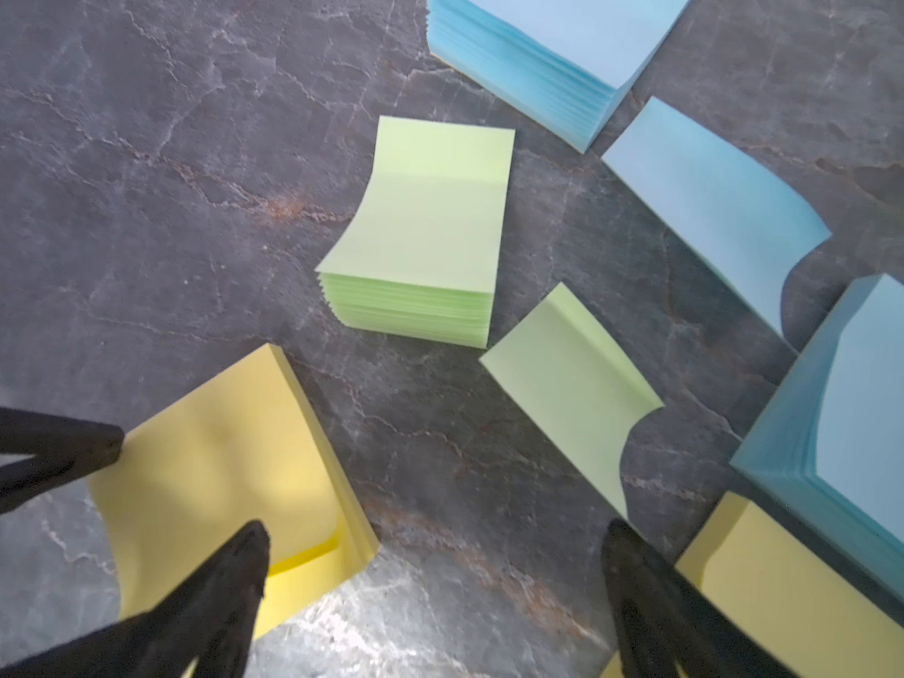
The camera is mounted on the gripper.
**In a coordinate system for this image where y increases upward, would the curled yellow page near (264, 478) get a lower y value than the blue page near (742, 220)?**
yes

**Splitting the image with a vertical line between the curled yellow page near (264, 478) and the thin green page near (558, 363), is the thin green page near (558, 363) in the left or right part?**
right

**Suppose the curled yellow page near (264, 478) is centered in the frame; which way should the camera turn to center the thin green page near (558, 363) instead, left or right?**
right

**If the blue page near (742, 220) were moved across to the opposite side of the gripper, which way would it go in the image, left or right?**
left

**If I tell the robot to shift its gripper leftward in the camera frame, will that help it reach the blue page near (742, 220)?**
no

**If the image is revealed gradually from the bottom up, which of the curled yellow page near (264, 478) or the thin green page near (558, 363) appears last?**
the thin green page

